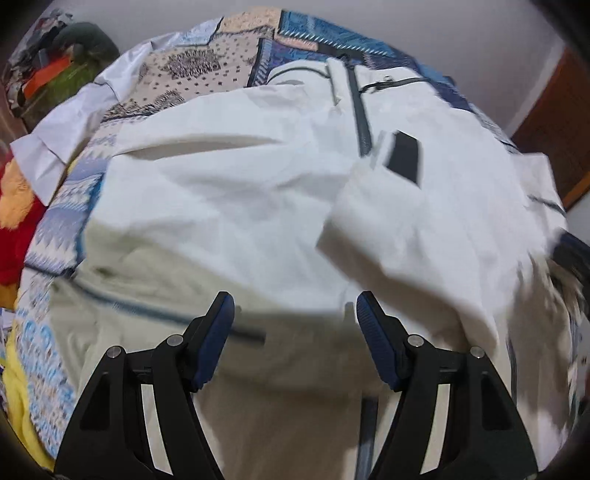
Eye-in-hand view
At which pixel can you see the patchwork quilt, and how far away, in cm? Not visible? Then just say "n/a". (207,70), 27 cm
